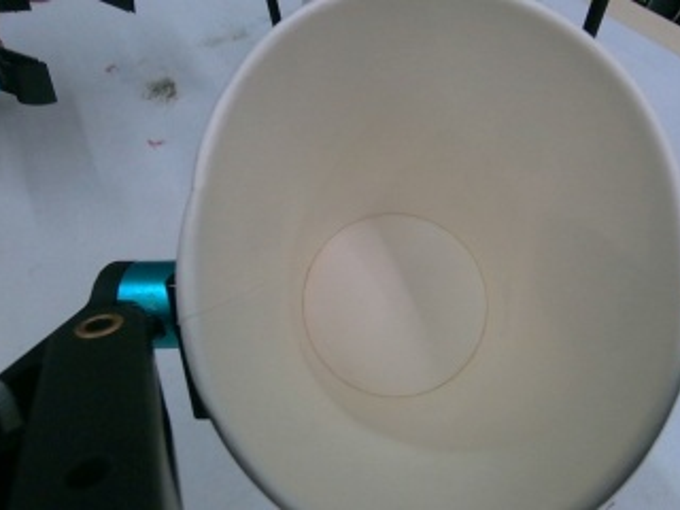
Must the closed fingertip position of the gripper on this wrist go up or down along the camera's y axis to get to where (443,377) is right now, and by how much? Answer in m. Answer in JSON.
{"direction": "down", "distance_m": 0.022}

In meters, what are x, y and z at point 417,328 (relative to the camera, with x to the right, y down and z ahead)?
(0.019, 0.017, 0.109)

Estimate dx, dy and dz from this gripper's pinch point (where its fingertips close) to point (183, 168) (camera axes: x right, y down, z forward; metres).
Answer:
(-0.111, -0.059, 0.177)

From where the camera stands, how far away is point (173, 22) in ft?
1.253

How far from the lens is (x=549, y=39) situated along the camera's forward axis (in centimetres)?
7.4

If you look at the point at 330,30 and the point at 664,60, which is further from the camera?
the point at 664,60

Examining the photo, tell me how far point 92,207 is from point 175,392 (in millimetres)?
130

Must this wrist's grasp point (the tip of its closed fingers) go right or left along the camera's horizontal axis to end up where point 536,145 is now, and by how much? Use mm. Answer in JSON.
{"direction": "right", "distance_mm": 20}

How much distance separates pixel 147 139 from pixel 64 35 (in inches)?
6.11

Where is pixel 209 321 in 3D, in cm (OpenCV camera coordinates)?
(-1.9, 1.0, 7.1)

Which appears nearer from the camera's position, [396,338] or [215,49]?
[396,338]

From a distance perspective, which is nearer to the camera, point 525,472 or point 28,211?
point 525,472

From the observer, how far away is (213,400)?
0.217ft

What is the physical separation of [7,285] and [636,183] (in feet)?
0.926

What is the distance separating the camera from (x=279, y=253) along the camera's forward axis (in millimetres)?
90

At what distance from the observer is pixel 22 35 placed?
38.1 centimetres

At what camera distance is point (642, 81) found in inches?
12.09

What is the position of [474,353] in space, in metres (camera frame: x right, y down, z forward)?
(0.031, 0.023, 0.105)

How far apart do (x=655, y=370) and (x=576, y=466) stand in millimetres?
19

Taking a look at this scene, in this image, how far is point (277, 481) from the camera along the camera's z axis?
2.45 inches

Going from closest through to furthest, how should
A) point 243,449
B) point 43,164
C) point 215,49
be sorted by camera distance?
point 243,449
point 43,164
point 215,49

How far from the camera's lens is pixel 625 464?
0.063 meters

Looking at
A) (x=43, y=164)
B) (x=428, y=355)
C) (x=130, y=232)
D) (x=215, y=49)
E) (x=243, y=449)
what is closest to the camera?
(x=243, y=449)

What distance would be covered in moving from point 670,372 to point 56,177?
32.1 centimetres

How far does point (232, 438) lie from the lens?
64 mm

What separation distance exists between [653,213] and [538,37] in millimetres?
35

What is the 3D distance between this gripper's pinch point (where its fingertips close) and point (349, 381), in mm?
28
